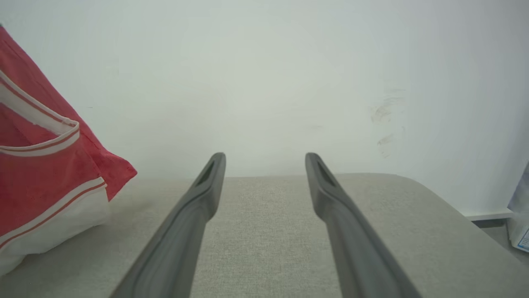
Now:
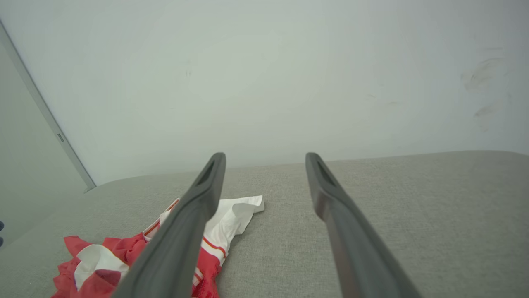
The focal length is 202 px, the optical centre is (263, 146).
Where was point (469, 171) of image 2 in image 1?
[364, 191]
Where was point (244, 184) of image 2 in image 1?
[163, 198]
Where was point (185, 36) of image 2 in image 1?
[115, 33]
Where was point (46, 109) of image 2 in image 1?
out of view
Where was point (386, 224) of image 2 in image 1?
[288, 239]
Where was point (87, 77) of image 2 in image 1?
out of view
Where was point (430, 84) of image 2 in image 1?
[345, 114]
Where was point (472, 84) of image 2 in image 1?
[376, 117]
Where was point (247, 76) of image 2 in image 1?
[182, 85]
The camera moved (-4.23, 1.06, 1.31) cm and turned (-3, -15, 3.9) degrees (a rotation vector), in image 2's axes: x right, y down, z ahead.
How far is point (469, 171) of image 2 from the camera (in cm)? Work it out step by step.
Match in image 1: (364, 191)
Lens distortion: too large to triangulate
Depth by eye ≈ 31.1 cm
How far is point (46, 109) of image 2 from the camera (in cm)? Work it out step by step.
Match in image 1: out of view, so can't triangulate
Depth by eye ≈ 78.2 cm
